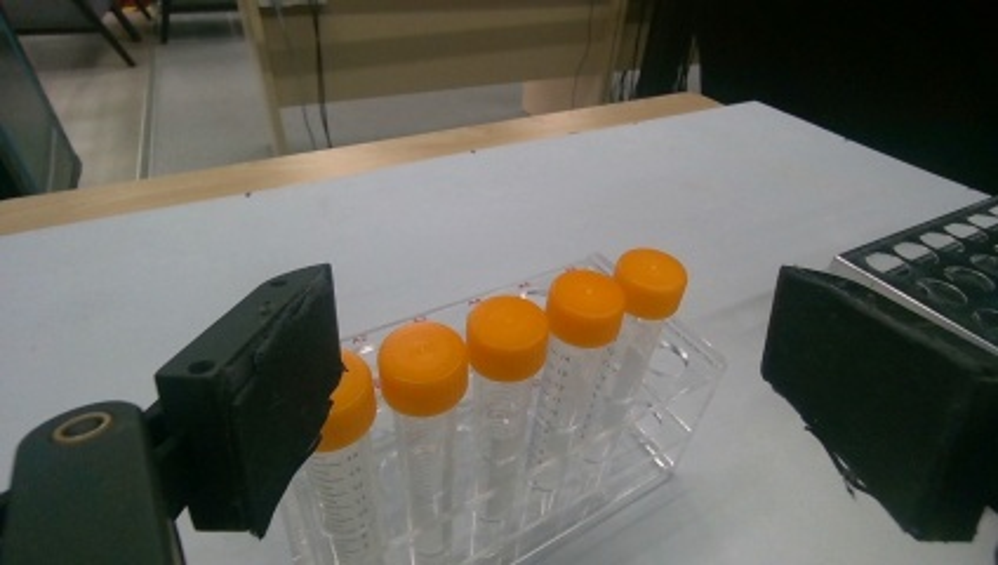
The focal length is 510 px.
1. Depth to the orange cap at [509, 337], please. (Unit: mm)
123 millimetres or so.
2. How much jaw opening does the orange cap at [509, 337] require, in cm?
My estimate is 2.0 centimetres.
